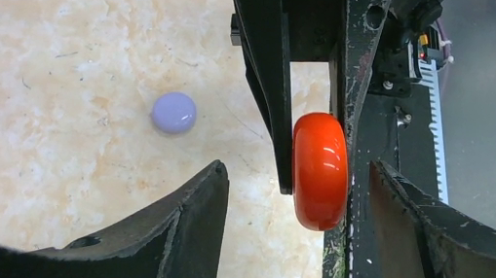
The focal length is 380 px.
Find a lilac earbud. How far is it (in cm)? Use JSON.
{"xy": [173, 112], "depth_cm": 43.4}
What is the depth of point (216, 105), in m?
0.471
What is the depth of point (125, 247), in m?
0.069
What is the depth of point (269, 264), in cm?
40.9
